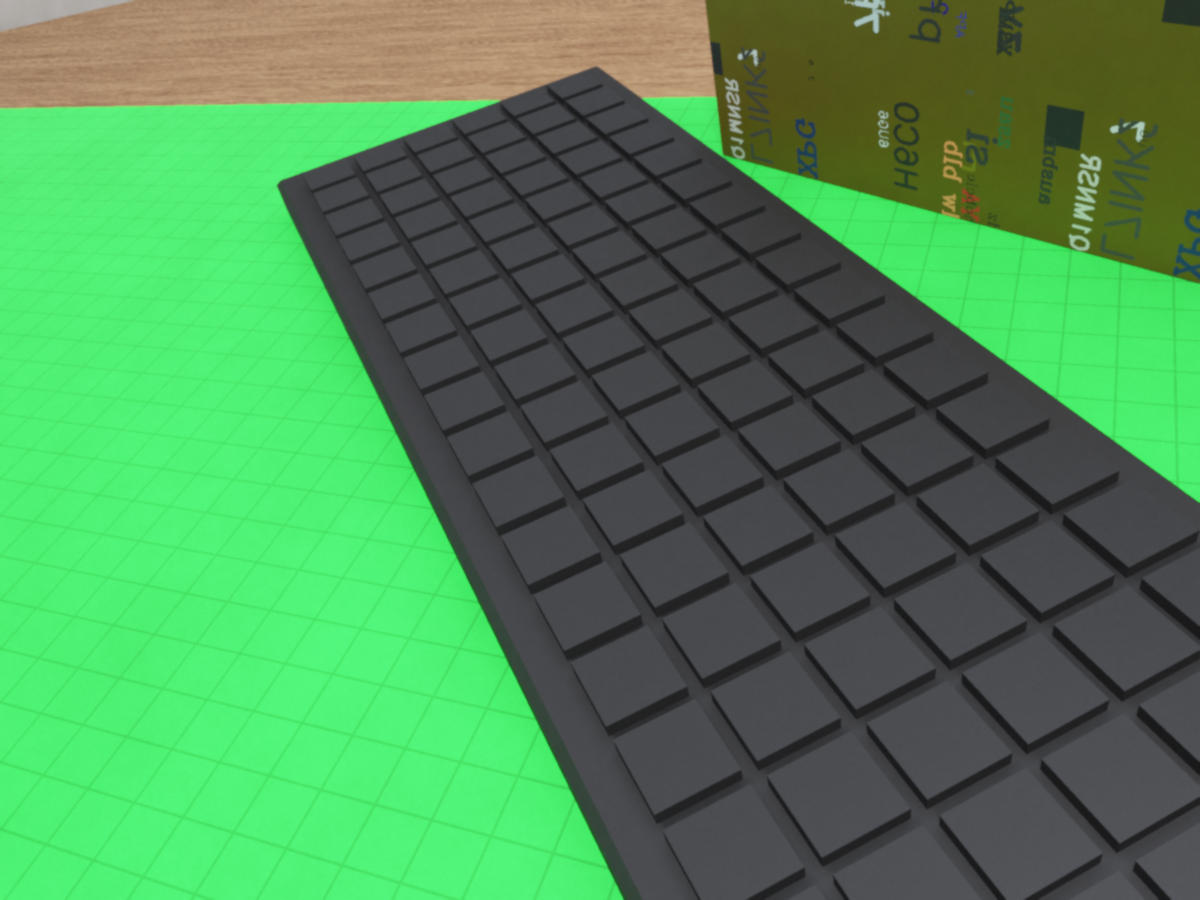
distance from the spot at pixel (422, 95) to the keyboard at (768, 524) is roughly 2180 millimetres
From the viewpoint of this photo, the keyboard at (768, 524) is 213 millimetres away.
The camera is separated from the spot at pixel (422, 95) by 2219 millimetres.
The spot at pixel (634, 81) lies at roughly 2078 millimetres from the camera.
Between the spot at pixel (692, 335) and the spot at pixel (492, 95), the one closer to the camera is the spot at pixel (692, 335).
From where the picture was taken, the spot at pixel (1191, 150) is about 251 millimetres away.
